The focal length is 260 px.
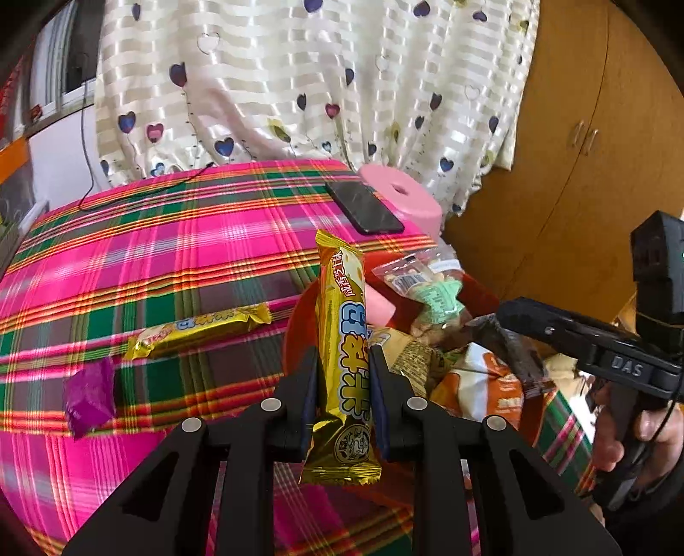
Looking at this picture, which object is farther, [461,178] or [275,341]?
[461,178]

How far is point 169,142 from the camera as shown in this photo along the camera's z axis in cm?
44.8

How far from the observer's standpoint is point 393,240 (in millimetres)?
363

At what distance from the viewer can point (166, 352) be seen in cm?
18.5

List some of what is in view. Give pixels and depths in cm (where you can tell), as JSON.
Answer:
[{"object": "curtain", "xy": [299, 86], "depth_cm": 47.5}, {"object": "plaid tabletop", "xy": [170, 256], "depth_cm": 26.4}, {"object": "red tray", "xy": [295, 324], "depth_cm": 17.3}, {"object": "yellow bar", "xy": [342, 355], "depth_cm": 10.6}, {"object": "purple packet", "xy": [89, 397]}]

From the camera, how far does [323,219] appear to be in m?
0.37

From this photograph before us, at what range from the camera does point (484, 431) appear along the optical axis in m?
0.06

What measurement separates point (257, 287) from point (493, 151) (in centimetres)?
90.4

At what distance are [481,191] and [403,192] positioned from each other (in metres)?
0.43

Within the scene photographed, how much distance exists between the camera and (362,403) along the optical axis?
0.10 m

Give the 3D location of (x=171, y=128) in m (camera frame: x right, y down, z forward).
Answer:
(-0.390, -0.367, 0.432)

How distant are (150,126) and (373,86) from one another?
55.5cm

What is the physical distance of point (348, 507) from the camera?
13.3 cm

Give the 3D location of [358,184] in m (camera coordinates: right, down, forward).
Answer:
(0.033, -0.192, 0.464)

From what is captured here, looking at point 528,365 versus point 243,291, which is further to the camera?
point 243,291

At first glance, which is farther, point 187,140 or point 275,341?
point 187,140

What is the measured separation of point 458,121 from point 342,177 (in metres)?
0.49

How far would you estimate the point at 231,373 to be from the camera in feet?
0.62
